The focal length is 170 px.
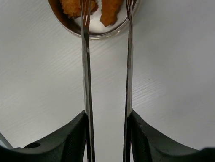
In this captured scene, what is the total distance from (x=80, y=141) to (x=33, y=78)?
0.721 feet

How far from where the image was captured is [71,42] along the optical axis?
0.263 meters

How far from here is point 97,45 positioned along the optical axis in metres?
0.259

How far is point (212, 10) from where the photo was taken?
227 mm

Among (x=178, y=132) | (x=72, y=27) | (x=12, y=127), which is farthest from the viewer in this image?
(x=12, y=127)

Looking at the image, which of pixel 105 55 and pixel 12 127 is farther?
pixel 12 127

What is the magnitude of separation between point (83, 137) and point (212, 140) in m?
0.270

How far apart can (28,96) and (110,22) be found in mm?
194

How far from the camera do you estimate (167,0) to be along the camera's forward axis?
0.230m

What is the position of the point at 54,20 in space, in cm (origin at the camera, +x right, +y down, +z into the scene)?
(-7.9, -9.1, 25.7)

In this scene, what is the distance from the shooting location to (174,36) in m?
0.242

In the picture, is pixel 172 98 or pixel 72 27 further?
pixel 172 98

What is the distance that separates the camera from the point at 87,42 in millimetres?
258

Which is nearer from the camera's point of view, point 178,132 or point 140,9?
point 140,9

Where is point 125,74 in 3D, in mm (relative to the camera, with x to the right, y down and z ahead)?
(30, -10, 266)

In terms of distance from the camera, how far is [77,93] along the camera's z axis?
28.5 cm

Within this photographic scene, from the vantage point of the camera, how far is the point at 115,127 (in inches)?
11.60

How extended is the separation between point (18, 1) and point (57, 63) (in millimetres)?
105

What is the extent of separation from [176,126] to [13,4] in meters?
0.328

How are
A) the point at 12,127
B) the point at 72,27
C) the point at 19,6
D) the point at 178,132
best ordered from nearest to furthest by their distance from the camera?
the point at 72,27 → the point at 19,6 → the point at 178,132 → the point at 12,127

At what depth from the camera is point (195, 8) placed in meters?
0.229

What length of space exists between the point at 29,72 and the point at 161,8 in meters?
0.231

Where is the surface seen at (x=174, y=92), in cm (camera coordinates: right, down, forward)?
(10.8, 1.8, 26.4)
